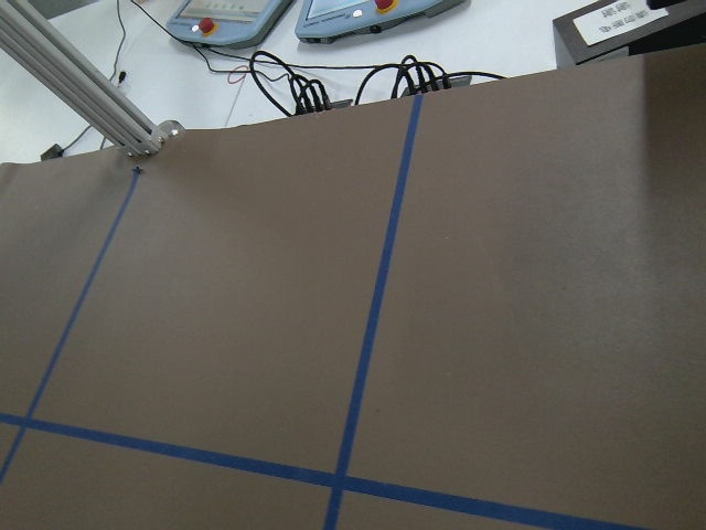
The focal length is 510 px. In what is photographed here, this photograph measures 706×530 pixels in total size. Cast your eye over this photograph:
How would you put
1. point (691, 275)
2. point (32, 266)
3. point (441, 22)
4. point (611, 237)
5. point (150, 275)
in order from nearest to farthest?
point (691, 275), point (611, 237), point (150, 275), point (32, 266), point (441, 22)

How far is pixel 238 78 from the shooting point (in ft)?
2.992

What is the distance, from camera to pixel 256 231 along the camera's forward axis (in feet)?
1.839

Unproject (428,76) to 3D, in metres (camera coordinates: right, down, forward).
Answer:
(0.100, -0.249, 0.679)

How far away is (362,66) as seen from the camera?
0.781 metres

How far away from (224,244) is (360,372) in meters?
0.234

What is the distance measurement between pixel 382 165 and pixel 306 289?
15.3 cm

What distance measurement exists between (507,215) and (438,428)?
0.625 feet

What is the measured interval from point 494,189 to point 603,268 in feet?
0.394

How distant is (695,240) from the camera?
0.373m

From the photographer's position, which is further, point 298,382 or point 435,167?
point 435,167

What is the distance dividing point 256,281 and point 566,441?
1.054 ft

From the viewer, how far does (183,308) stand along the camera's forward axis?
0.551m

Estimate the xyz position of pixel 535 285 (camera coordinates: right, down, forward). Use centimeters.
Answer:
(14.5, 1.8, 40.6)

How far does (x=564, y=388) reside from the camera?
0.363 meters

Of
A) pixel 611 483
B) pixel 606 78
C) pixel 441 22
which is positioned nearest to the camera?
pixel 611 483

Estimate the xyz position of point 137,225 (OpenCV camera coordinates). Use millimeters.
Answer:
(-276, -48, 651)

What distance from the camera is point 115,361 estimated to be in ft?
1.819

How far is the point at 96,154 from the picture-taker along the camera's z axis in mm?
778

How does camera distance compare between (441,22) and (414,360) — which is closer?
(414,360)

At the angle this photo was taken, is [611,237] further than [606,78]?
No

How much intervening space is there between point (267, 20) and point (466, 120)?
57.6cm

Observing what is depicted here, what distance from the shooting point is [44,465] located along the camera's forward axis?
52.5 cm
